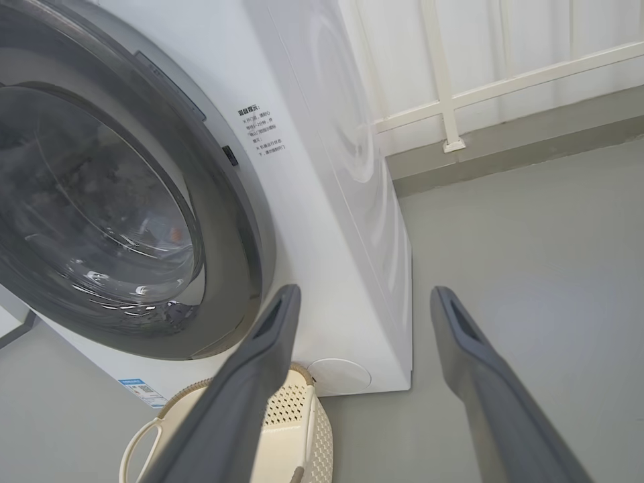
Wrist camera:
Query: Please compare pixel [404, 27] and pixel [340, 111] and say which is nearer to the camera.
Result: pixel [340, 111]
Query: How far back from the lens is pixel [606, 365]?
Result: about 16.2 inches
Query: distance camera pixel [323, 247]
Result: about 14.6 inches
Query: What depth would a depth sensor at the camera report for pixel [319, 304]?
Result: about 16.7 inches
